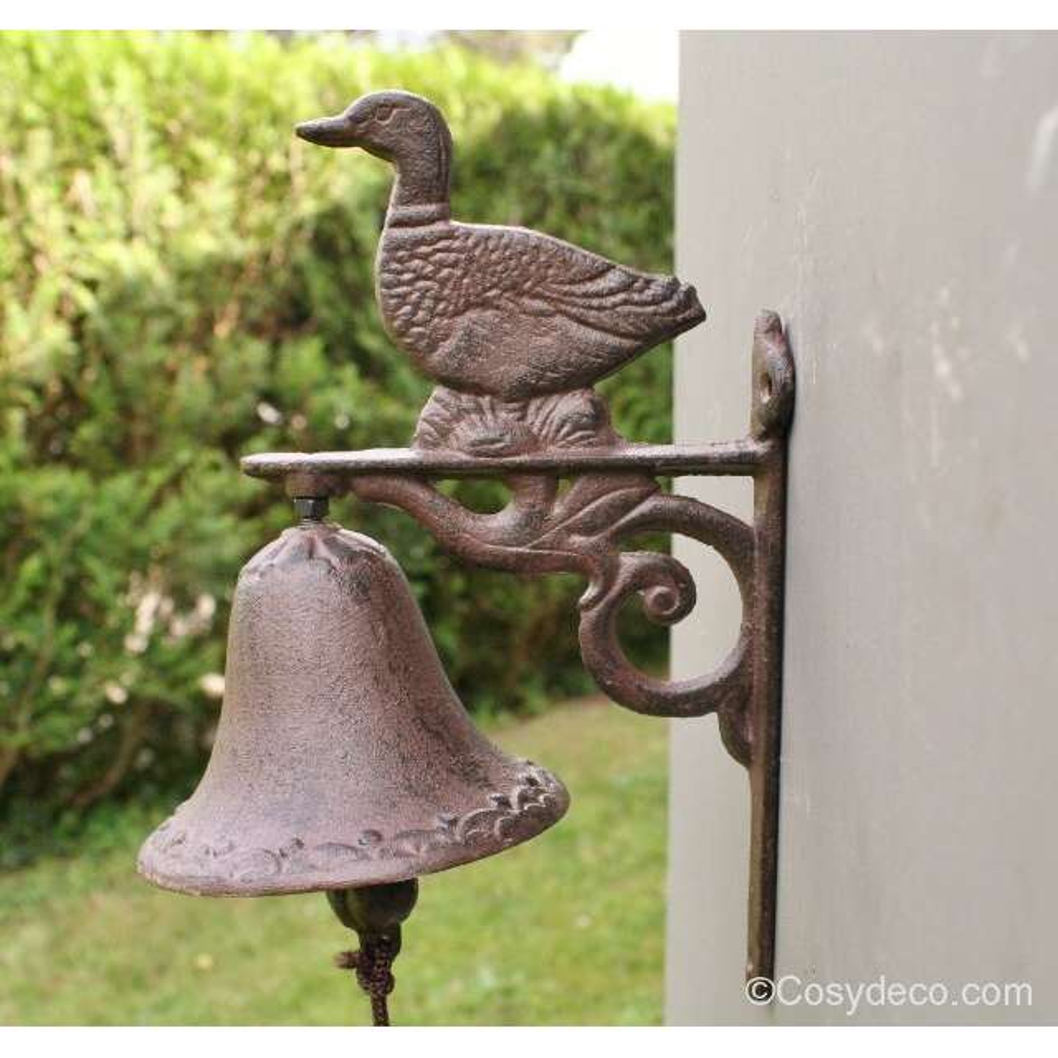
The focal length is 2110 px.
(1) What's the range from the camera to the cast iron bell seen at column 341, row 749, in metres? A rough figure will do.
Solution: About 0.54 m
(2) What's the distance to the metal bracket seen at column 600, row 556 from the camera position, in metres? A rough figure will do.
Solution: About 0.56 m
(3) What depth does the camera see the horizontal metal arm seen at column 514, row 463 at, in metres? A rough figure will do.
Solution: About 0.55 m
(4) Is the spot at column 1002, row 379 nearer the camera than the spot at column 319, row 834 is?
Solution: Yes
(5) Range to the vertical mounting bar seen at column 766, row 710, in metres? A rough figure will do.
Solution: About 0.57 m
